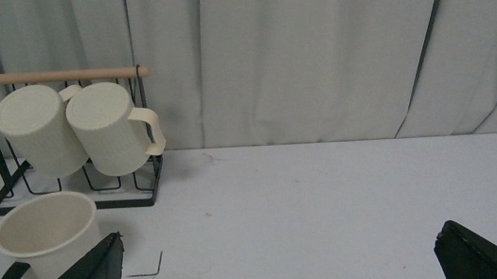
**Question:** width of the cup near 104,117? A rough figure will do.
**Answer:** 3in

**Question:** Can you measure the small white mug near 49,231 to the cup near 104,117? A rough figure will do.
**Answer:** 6in

